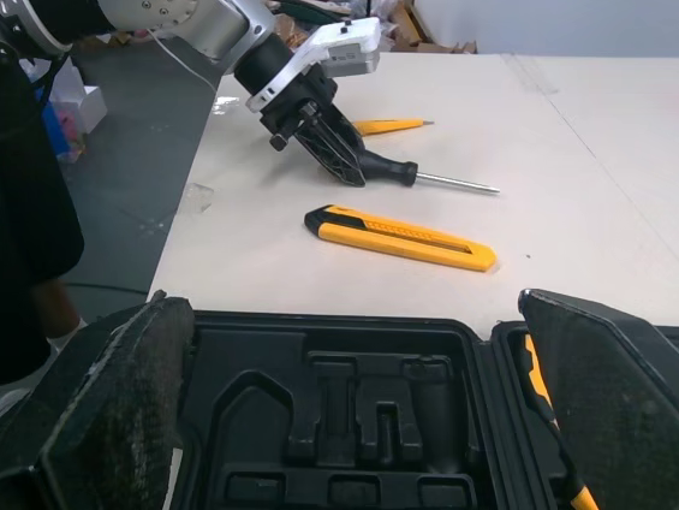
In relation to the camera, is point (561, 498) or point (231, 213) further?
point (231, 213)

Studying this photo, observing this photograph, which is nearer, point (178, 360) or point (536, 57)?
point (178, 360)

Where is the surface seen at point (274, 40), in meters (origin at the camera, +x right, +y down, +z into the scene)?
(-0.049, -0.160, 0.354)

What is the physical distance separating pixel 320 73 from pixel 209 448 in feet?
0.899

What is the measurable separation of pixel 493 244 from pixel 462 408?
0.156 m

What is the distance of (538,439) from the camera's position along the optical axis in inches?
8.90

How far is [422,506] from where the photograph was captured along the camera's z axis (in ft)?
0.687

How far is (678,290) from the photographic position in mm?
337

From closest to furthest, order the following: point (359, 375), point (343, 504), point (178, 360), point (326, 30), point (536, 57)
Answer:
1. point (178, 360)
2. point (343, 504)
3. point (359, 375)
4. point (326, 30)
5. point (536, 57)

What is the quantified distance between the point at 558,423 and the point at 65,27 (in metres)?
0.354

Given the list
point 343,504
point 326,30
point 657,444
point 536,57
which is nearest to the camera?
point 657,444

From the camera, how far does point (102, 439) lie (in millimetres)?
57

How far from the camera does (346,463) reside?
22.4 cm

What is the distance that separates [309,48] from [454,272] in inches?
7.68

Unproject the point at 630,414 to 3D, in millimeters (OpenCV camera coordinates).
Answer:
(41, 22, 67)

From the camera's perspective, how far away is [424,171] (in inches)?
16.80

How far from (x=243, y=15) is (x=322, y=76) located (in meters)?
0.071

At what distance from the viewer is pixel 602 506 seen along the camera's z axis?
0.239 feet

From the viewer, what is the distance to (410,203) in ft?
1.283

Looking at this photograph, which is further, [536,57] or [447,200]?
[536,57]

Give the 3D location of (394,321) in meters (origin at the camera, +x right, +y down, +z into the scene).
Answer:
(0.032, 0.039, 0.275)

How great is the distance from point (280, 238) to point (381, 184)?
107 mm

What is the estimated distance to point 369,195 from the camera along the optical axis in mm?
397
